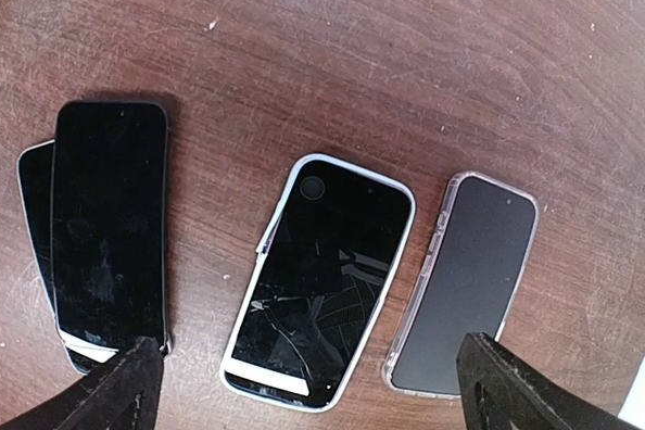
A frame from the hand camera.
Does the bare dark phone @ (110, 148) appear on the right-hand side relative to the gripper?
Answer:
no
With respect to the gripper, is the case @ (451, 193) located on the left or on the right?
Answer:
right
How far in front of the end effector tip, along its axis, is the bare dark phone @ (110, 148)?
Answer:
11.2 cm
Looking through the wrist camera, do I go up or down to face the bare dark phone @ (110, 148) head-on?
Answer:
up
Along the direction of approach, how far does the case @ (451, 193) lie ahead of the tips?
Answer:
12.7 cm
